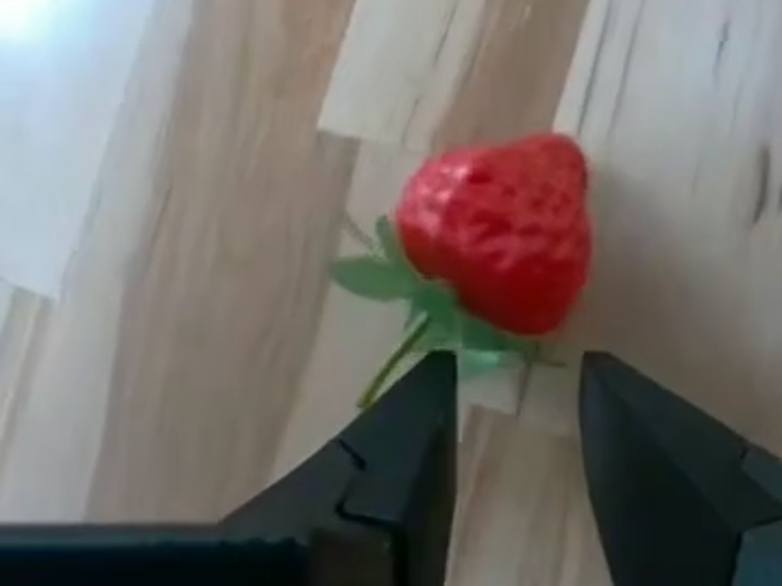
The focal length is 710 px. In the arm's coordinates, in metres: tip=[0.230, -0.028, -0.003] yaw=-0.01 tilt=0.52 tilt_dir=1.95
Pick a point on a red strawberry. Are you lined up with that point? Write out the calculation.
Red strawberry: pixel (497, 232)
Where the gripper would land: (534, 389)
Gap right in the picture: about -0.002 m
Gap up in the picture: about 0.021 m
Picture right, in the arm's axes = (cos(yaw), sin(yaw)) = (cos(-0.01), sin(-0.01)) = (1.000, -0.010)
Picture up, in the arm's axes = (-sin(yaw), cos(yaw)) = (0.010, 1.000)
Move = gap right * picture right + gap up * picture up = -0.002 * (1.000, -0.010) + 0.021 * (0.010, 1.000) = (-0.002, 0.021) m
Target = tip + move = (0.230, -0.028) + (-0.002, 0.021) = (0.228, -0.007) m
Length of the move = sqrt((-0.002)^2 + 0.021^2) = 0.021 m
Lined up (within 0.02 m)? 0.021 >= 0.02, so no
